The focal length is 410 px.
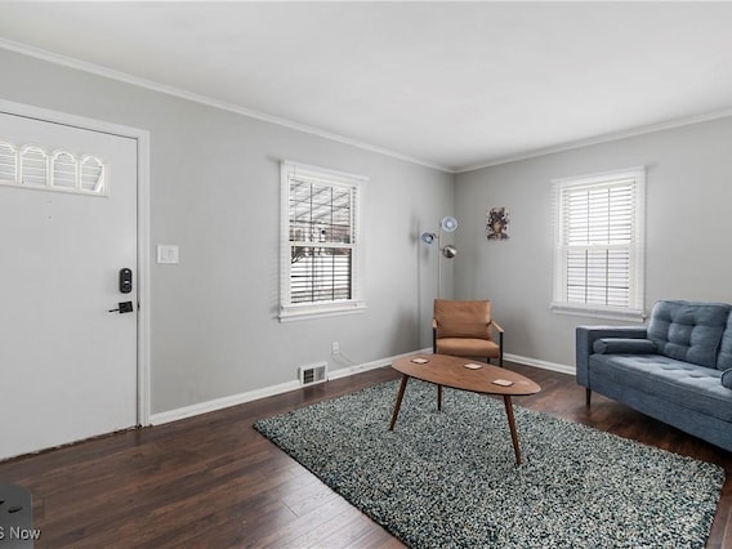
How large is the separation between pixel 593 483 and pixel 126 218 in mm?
3414

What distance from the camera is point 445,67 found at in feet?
8.92

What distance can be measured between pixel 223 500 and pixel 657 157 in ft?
14.4

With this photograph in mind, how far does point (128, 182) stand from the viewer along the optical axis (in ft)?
9.83

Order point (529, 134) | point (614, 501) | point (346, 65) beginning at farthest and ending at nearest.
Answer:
point (529, 134), point (346, 65), point (614, 501)

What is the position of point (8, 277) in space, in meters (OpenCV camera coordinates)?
(-2.17, 0.02, 2.58)

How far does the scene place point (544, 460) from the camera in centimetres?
245

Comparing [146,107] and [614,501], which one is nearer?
[614,501]

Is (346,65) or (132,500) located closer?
(132,500)

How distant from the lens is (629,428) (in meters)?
2.95

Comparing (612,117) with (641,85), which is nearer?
(641,85)

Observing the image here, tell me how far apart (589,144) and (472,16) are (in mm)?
2647

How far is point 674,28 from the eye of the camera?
222 centimetres

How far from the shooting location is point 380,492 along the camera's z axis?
216 cm

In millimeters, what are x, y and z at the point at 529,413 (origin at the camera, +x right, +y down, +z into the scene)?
(1291, 1094, 3197)

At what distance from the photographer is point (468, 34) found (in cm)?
234

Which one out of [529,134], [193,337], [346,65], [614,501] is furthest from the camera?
[529,134]

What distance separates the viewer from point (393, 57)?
2606mm

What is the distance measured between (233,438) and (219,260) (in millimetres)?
1384

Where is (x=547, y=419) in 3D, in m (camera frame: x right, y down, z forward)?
(1.38, 1.10, 3.07)

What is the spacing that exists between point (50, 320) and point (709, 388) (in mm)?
4185

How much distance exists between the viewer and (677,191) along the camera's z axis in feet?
11.8

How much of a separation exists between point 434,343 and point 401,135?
215 cm
